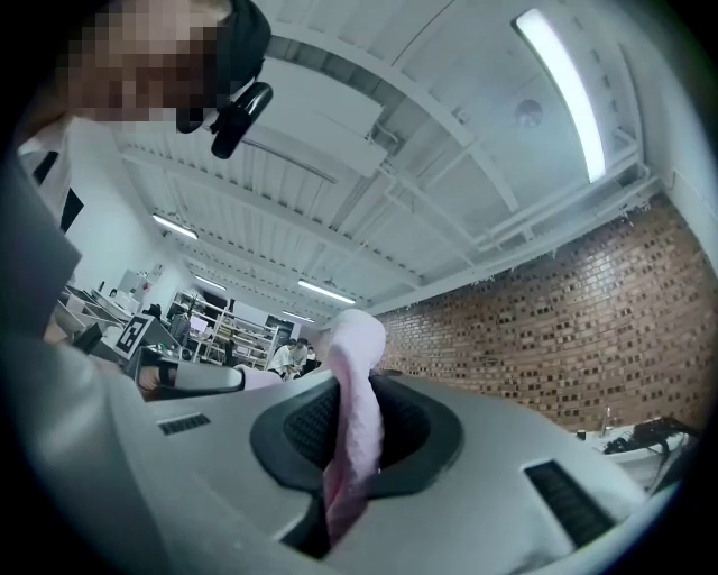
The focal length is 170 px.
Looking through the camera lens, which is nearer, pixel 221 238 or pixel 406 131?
pixel 406 131

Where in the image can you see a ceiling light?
(565,80)

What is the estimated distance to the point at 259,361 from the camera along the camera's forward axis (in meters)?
4.755

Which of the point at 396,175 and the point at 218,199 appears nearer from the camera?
the point at 396,175

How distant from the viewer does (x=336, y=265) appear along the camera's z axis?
3.103m

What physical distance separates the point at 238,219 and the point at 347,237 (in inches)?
74.13

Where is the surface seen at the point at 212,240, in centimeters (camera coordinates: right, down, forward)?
(-310.5, -87.9, 284.0)

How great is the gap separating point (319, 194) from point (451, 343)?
238.9 centimetres

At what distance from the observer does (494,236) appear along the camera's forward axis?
1.438 metres

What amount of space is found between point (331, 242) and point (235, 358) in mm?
4633

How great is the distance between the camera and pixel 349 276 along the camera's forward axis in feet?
10.946

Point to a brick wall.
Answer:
(561,336)

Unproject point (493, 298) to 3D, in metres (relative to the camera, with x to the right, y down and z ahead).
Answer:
(1.504, 0.177, 1.608)

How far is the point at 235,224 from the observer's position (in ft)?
8.073

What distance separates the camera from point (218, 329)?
4.102 metres

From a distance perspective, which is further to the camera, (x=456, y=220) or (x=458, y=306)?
(x=458, y=306)

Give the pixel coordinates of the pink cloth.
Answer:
[357,370]

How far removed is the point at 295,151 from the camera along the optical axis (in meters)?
1.059

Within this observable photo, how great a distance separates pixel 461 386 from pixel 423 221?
5.841ft

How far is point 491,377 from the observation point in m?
1.281
